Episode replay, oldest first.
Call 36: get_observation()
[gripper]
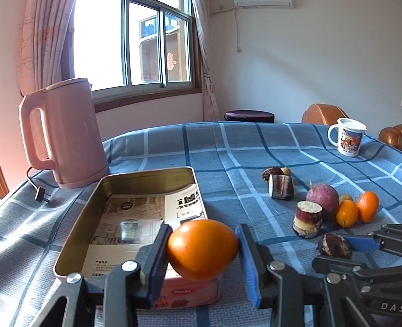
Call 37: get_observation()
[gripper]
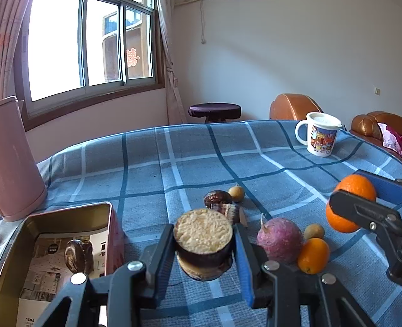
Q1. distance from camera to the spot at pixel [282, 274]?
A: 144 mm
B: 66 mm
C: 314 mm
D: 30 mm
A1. B

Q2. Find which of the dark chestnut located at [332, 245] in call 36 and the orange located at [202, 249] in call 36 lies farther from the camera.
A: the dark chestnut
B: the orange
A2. A

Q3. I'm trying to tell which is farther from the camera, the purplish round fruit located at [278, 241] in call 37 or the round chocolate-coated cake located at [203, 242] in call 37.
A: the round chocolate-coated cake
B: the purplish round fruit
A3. B

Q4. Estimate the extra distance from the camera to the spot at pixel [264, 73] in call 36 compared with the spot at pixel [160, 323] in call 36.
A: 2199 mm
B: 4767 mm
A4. A

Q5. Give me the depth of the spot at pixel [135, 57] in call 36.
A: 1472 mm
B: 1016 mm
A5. A

